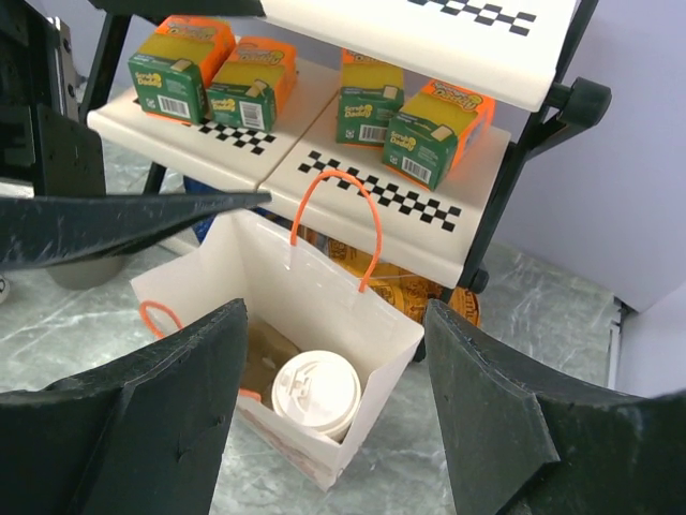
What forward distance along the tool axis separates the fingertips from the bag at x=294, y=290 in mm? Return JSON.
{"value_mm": 166}
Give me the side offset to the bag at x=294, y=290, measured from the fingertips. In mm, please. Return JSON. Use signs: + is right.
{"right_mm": -54}
